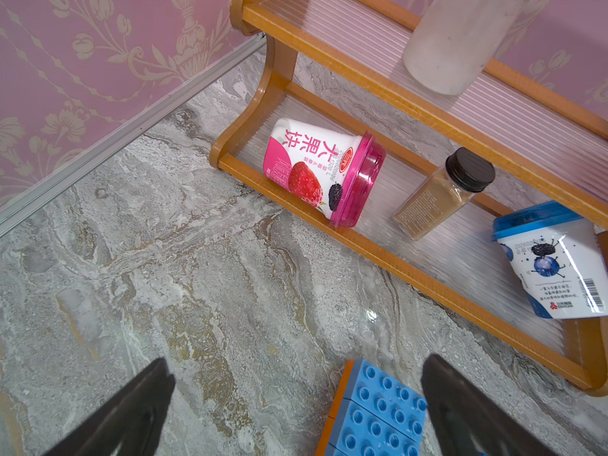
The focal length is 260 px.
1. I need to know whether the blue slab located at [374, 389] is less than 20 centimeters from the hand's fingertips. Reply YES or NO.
YES.
